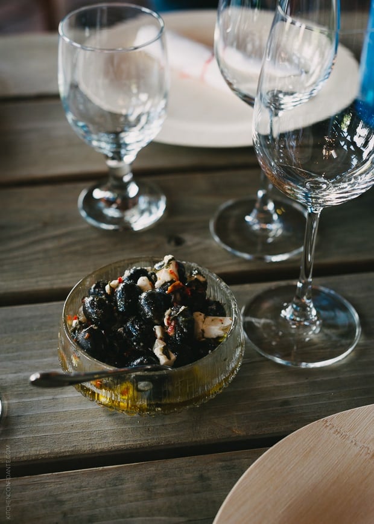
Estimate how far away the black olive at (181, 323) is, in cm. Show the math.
Edges: (179, 305), (180, 345)
True size: about 2.9 cm
Size in pixels = sqrt((180 - 179)^2 + (345 - 305)^2) = 40 px
Focal length: about 600 px
Depth = focal length * true size / size in pixels = 600 * 2.9 / 40 = 43.5 cm
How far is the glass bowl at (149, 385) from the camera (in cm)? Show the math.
Edges: (58, 334), (244, 334)
True size: about 13.5 cm
Size in pixels = 244 - 58 = 186 px
Depth = focal length * true size / size in pixels = 600 * 13.5 / 186 = 43.5 cm
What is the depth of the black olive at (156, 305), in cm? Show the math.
Edges: (154, 290), (154, 325)
True size: about 2.7 cm
Size in pixels = 325 - 290 = 35 px
Depth = focal length * true size / size in pixels = 600 * 2.7 / 35 = 46.3 cm
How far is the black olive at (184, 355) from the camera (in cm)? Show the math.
Edges: (169, 348), (195, 348)
True size: about 1.9 cm
Size in pixels = 195 - 169 = 26 px
Depth = focal length * true size / size in pixels = 600 * 1.9 / 26 = 43.8 cm
